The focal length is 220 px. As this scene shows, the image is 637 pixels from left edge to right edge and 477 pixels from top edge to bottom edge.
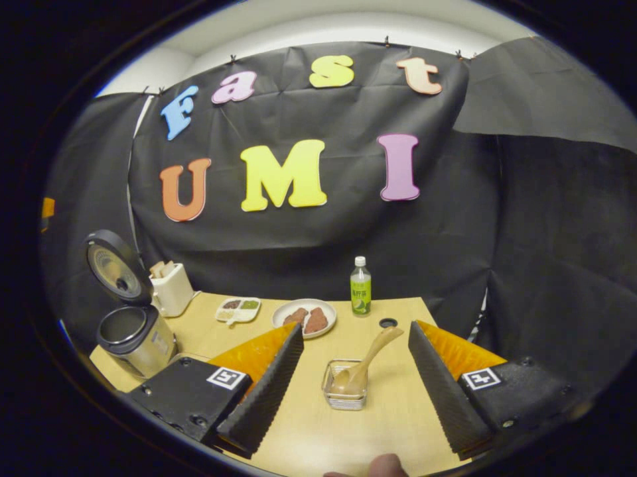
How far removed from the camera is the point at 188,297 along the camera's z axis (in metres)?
0.747

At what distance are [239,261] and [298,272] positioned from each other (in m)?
0.264

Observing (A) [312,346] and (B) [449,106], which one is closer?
(A) [312,346]

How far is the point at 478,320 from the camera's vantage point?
0.774 m

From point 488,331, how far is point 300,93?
153.1 centimetres

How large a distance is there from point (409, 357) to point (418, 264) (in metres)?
0.498

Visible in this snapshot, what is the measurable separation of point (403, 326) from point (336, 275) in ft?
1.260

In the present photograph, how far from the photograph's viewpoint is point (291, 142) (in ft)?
2.574

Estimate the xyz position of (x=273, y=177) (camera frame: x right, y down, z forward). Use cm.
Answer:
(-18.7, -27.7, 81.4)

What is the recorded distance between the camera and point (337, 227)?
81.9 centimetres

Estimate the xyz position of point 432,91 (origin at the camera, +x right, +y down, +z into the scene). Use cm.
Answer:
(48.5, -80.1, 65.2)

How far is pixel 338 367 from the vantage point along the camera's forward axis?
32.6cm

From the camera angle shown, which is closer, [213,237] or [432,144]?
[432,144]

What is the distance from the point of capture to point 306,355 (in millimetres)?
469

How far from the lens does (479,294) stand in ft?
2.465

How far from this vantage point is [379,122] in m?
0.729
